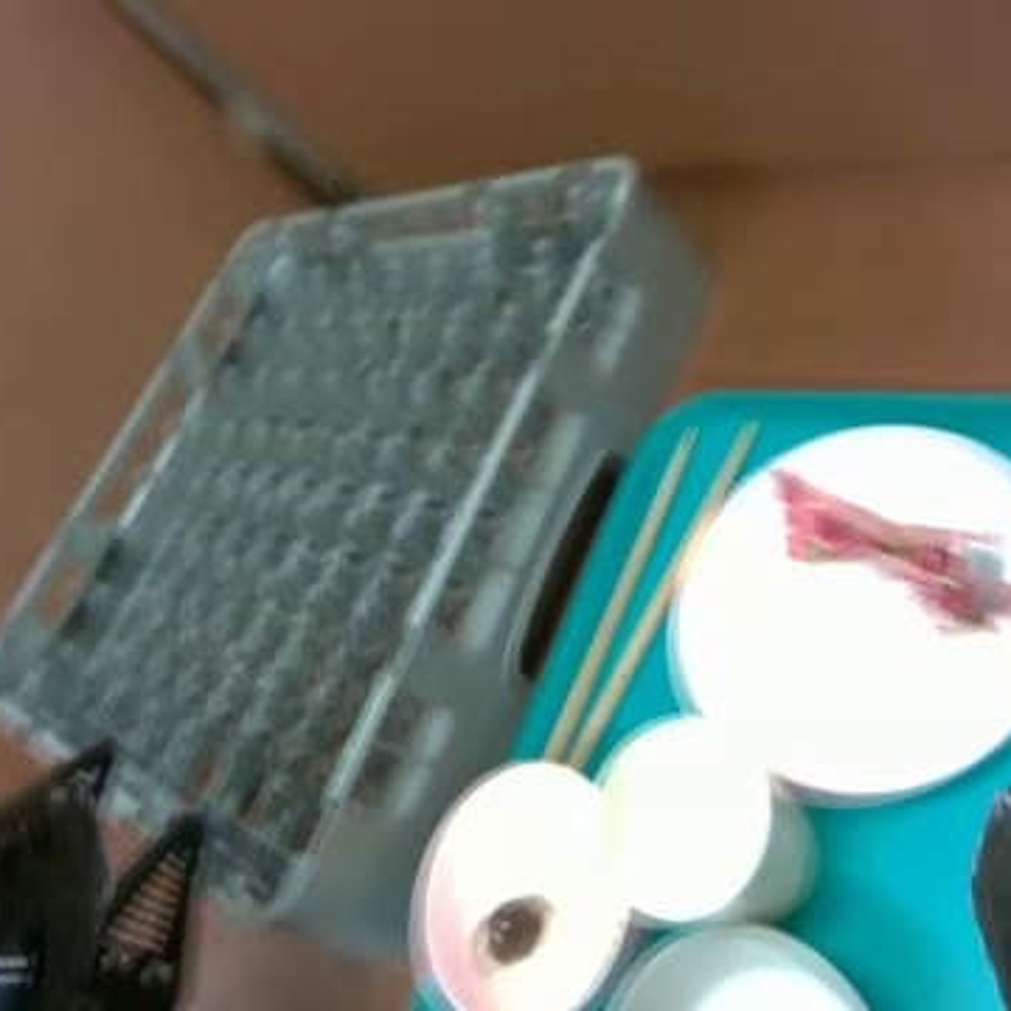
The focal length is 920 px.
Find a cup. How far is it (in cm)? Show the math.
Pixel: (709, 843)
Edges: (601, 825), (803, 814)
Size in pixels = √((803 − 601)² + (825 − 814)²) = 202 px
True size ≈ 8.4 cm
Distance from the camera = focal length × true size ÷ size in pixels = 920 × 8.4 ÷ 202 = 38.3 cm
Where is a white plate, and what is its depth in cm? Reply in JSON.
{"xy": [877, 700], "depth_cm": 42.1}
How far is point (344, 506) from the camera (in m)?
0.706
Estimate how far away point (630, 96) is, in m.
0.635
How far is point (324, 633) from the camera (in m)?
0.643
